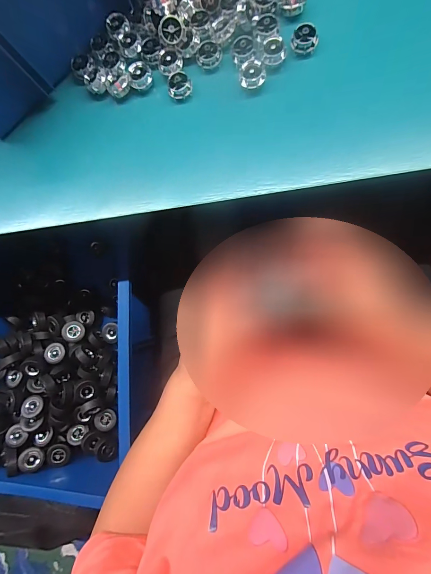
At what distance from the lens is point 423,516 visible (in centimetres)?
15.4

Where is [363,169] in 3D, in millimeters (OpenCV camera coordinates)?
(133, -106, 269)

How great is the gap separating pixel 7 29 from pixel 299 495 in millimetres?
427

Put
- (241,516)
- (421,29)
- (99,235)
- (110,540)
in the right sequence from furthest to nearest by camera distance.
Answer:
(99,235), (421,29), (110,540), (241,516)

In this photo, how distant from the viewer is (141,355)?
452mm

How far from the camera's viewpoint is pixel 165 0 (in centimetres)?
29.5

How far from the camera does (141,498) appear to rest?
280 millimetres

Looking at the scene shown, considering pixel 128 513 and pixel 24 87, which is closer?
pixel 128 513

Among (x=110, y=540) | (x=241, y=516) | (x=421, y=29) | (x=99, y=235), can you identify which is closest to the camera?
(x=241, y=516)

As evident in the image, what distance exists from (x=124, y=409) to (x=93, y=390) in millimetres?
109

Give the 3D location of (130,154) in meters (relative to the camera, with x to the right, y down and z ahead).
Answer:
(-0.091, -0.142, 0.321)

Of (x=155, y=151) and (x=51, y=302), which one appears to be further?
(x=51, y=302)

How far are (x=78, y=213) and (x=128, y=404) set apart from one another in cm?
26.7

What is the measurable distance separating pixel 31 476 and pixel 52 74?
23.05 inches

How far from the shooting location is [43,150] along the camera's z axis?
336 mm

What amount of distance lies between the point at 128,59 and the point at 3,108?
140 millimetres

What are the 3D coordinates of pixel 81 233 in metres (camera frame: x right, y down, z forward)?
(-0.243, -0.097, 0.547)

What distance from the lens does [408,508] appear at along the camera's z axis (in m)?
0.160

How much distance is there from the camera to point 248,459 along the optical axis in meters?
0.218

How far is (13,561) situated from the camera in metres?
1.207

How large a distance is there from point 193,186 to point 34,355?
423 millimetres

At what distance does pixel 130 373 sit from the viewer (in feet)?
1.403

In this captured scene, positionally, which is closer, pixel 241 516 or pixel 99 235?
pixel 241 516
